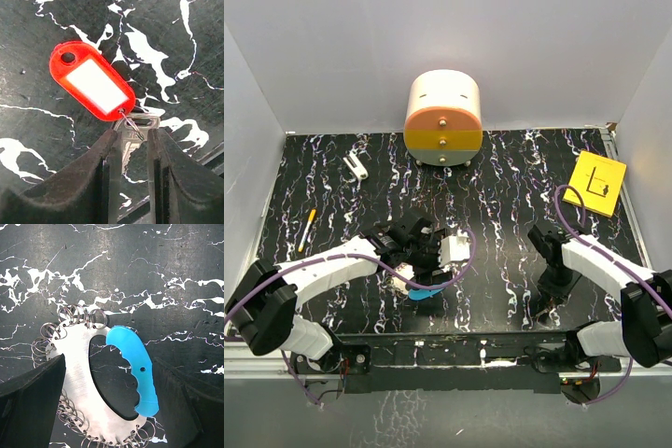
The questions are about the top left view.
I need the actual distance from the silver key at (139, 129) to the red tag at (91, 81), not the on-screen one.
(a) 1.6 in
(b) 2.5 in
a
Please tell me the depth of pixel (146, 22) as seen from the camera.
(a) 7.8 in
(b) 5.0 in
b
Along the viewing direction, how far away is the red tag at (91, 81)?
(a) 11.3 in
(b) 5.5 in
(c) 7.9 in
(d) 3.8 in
b
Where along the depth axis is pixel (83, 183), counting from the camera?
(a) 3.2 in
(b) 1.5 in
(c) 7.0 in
a
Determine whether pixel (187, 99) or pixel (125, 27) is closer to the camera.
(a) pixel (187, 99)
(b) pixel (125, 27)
b
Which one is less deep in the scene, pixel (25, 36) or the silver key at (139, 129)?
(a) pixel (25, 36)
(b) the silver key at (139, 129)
a
